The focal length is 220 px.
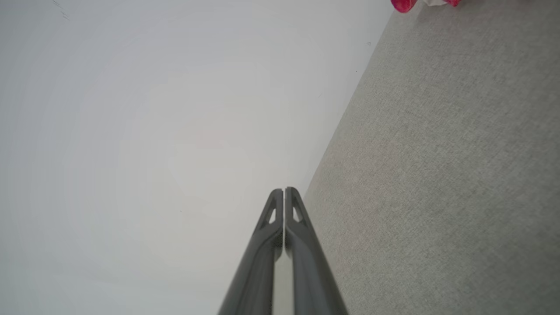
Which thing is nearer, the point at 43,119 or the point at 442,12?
the point at 442,12

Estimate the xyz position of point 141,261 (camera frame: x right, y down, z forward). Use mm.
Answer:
(-529, 409, 819)

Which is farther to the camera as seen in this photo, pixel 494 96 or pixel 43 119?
pixel 43 119

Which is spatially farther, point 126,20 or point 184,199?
point 184,199

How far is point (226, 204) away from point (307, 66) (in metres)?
0.492

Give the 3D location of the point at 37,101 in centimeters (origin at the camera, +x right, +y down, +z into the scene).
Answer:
(-59.1, -13.3, 50.4)

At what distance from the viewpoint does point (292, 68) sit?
543 millimetres

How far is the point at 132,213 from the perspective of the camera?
70.2 cm

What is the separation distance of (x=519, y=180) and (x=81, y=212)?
3.145 ft

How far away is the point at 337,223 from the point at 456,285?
0.162 meters

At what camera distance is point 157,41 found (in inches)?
18.83

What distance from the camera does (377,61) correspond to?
0.328 metres

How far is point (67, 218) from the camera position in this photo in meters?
0.662

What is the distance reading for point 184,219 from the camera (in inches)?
29.05

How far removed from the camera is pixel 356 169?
0.953ft

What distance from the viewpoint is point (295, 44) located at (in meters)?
0.519

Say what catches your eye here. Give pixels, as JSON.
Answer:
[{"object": "garment", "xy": [403, 4]}]

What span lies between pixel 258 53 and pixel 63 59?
44.5cm
